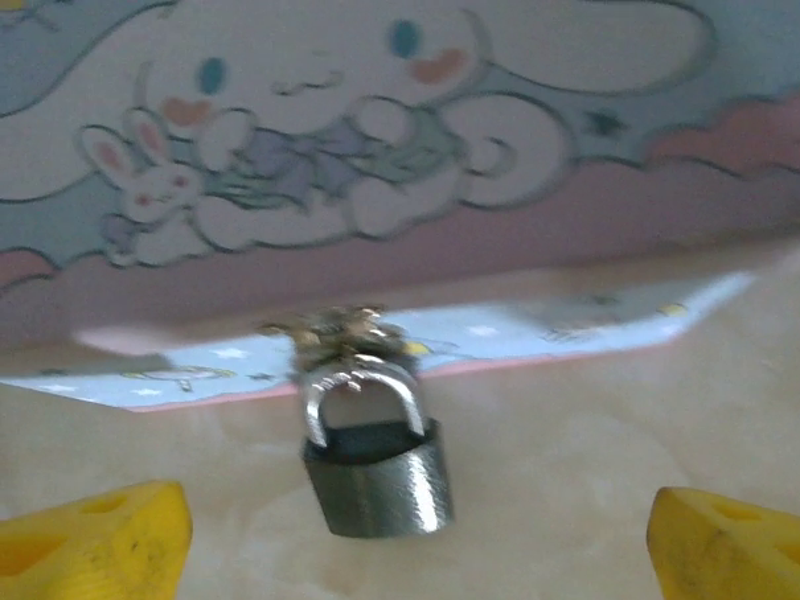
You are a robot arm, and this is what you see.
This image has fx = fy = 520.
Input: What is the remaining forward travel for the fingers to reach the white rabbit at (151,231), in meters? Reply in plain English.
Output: Depth-wise, along the approach, the white rabbit at (151,231) lies in front of the fingers by 0.012 meters.
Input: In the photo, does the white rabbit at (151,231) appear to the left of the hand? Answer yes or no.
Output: yes
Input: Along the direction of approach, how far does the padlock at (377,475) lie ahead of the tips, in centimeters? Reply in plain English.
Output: In the pointing direction, the distance still to close between the jaws and the padlock at (377,475) is 1.9 centimeters.
